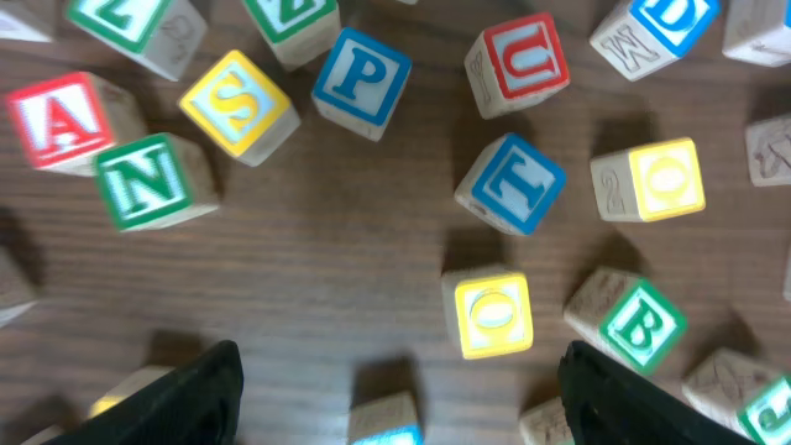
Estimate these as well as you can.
Q: Give me the width of the yellow block at 235,103, please. [inches]
A: 1.2 inches
Q: need width of the green block at 644,326
[inches]
A: 1.2 inches
Q: From where this photo was taken, how far away is the green block at 644,326 in inches?
A: 6.6 inches
Q: What's the depth to the blue-bordered cube at 361,82 in inches?
A: 6.1 inches
